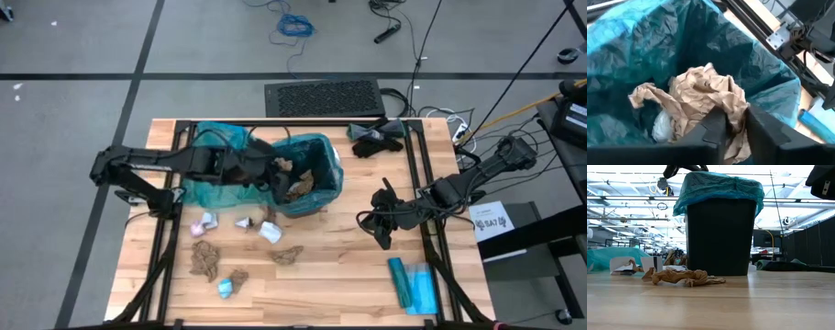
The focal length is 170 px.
To get the tool pointing straight at the brown paper wad at pixel <704, 98>, which way do I go and by how much?
Answer:
2.1 cm to the left / 0.9 cm up.
